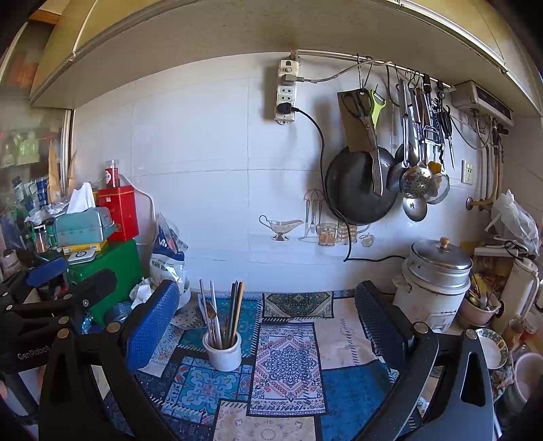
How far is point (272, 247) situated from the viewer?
25.84 inches

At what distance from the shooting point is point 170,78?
0.532 meters

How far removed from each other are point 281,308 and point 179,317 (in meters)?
0.349

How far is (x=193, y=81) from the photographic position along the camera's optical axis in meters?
0.533

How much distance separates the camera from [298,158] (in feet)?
1.893

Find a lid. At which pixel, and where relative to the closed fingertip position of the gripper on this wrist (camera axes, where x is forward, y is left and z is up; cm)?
[436, 255], offset (30.6, -47.4, -5.2)

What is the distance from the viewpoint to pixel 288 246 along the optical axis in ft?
2.133

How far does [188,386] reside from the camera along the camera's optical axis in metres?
0.367

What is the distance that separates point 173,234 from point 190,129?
328 mm

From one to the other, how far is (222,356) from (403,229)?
65.9 cm

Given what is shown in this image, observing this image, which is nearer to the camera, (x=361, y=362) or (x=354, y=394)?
(x=354, y=394)

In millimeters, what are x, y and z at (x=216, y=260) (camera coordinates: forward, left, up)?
(688, 164, -121)

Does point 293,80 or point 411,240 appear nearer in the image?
point 293,80

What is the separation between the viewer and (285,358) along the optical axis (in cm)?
47.9

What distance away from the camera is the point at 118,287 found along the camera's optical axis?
535mm

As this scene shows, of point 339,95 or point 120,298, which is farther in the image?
point 120,298

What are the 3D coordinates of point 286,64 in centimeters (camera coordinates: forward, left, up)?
(46.4, -6.0, 44.8)

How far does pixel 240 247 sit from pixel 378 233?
454 millimetres
